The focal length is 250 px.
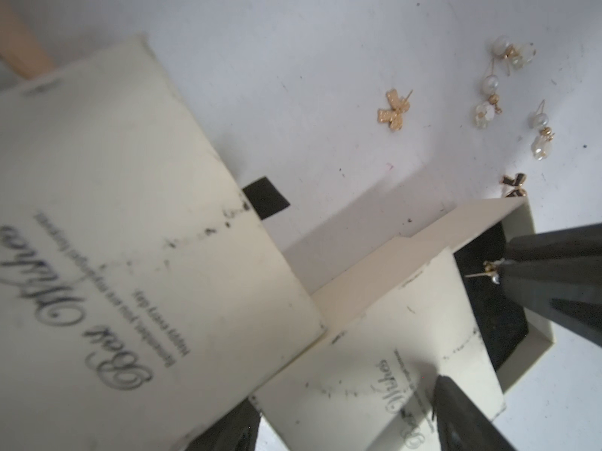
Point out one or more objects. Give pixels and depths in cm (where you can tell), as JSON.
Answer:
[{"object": "gold bow", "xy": [392, 111], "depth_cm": 11.5}, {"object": "pearl earring", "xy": [488, 269]}]

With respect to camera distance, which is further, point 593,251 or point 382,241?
point 382,241

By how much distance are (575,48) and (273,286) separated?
22.9 centimetres

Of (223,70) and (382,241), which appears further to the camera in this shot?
(382,241)

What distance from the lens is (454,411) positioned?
0.224ft

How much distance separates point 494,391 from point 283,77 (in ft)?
0.486

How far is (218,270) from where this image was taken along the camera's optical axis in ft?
0.219

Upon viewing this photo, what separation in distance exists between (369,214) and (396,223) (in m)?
0.016

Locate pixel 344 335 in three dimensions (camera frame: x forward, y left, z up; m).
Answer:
(0.080, -0.015, -0.033)

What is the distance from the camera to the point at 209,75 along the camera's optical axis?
9.4cm

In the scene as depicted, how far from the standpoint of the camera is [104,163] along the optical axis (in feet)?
0.197

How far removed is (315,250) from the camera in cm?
11.0

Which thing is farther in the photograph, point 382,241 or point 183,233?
point 382,241

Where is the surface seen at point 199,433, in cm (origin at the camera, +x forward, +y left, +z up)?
(6.8, 2.6, -5.1)

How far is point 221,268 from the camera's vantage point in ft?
0.220

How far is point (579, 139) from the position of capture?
154 mm

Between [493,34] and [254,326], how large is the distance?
6.94 inches

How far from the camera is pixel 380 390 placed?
84mm
